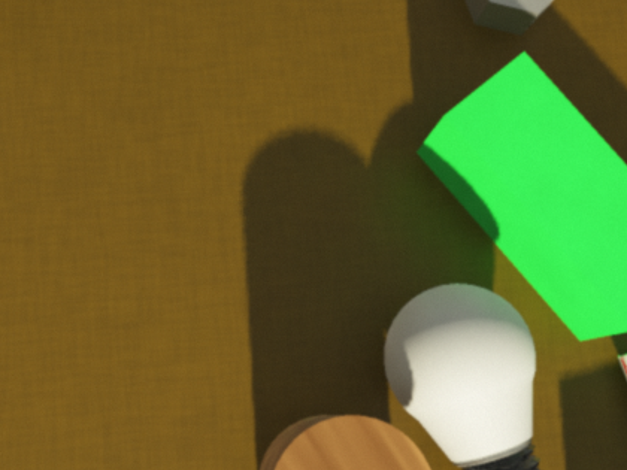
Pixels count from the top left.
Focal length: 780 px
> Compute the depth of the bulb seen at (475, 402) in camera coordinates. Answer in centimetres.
about 22.7 centimetres
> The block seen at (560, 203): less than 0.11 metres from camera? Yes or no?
no
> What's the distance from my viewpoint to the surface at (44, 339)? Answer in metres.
about 0.256 metres
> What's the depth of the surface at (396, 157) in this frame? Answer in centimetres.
about 28.5 centimetres
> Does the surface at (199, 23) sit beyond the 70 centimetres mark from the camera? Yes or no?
no
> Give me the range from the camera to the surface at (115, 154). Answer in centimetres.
about 27.3 centimetres
